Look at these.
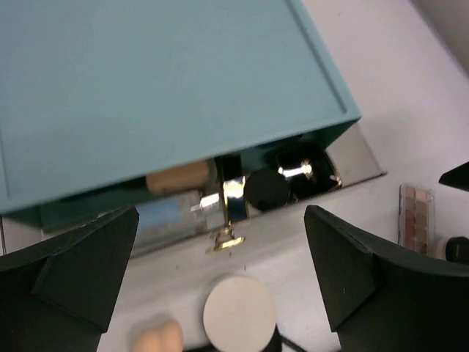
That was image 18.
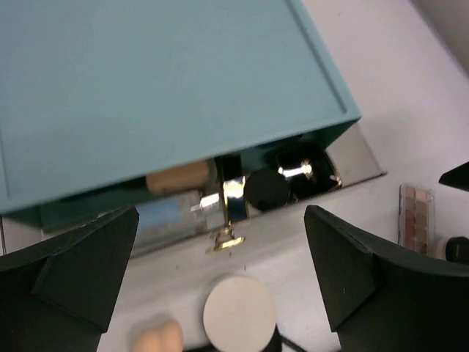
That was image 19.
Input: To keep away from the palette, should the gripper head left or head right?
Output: Left
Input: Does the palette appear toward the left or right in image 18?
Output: Right
